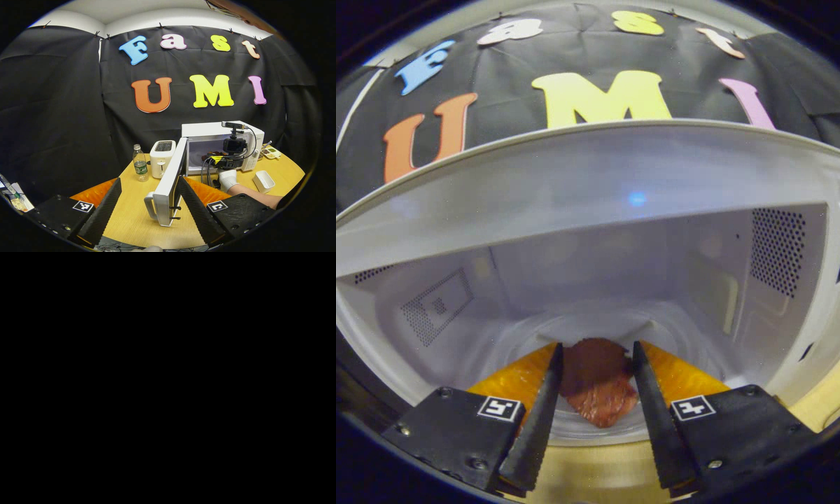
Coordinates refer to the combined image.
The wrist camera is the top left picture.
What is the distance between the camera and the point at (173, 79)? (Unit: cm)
82.0 cm.
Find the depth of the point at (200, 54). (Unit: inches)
30.5 in.
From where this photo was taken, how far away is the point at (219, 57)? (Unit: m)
0.767 m.
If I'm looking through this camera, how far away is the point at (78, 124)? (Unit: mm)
591 mm.
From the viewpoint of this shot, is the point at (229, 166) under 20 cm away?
No.
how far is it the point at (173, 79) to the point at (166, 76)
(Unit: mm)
61 mm.
